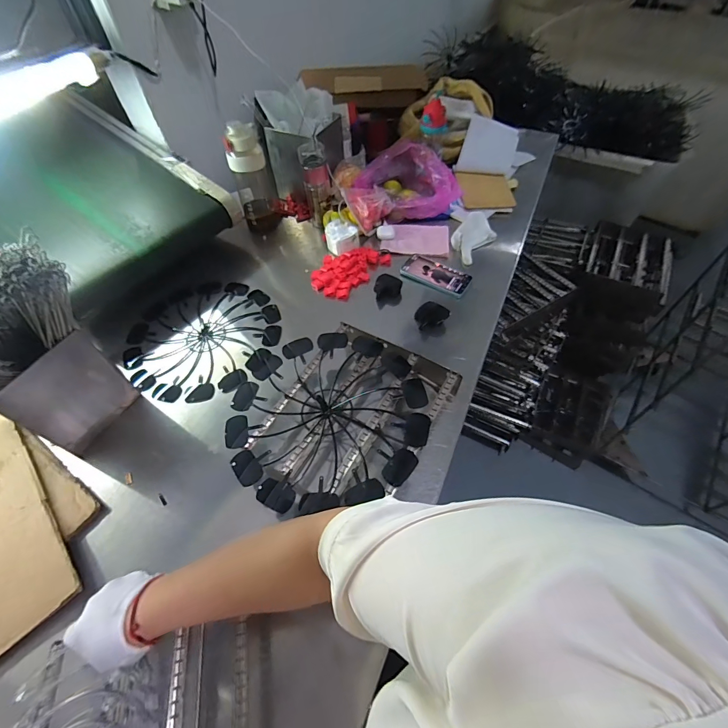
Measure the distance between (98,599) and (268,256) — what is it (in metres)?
0.889

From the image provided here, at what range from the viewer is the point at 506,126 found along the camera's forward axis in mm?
1072

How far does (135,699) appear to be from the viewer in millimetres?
382

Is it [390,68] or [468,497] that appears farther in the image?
[468,497]

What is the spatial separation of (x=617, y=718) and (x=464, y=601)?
2.83 inches

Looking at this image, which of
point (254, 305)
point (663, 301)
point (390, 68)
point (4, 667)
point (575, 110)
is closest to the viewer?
point (4, 667)

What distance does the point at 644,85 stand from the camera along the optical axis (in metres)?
1.401

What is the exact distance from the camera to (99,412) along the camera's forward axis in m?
0.671

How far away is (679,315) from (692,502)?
0.713 metres

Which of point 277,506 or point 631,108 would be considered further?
point 631,108

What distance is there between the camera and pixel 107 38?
80.0 cm

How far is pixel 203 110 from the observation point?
1.008 metres

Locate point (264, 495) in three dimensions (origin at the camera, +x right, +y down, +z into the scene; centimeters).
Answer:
(-15.0, 19.8, 55.4)

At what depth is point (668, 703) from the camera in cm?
11.7

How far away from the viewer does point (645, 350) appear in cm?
151.4

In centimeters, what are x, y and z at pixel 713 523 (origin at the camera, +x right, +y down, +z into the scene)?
(118.2, 53.8, 124.6)

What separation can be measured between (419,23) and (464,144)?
1.573 meters

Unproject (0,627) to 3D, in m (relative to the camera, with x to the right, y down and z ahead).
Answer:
(-0.491, 0.356, 0.497)

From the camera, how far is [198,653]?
484mm

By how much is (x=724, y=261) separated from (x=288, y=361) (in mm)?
1539

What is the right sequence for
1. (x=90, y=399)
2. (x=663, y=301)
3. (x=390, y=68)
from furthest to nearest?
(x=663, y=301), (x=390, y=68), (x=90, y=399)

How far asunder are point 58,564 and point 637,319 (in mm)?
1708

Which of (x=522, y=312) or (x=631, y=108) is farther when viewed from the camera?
(x=631, y=108)
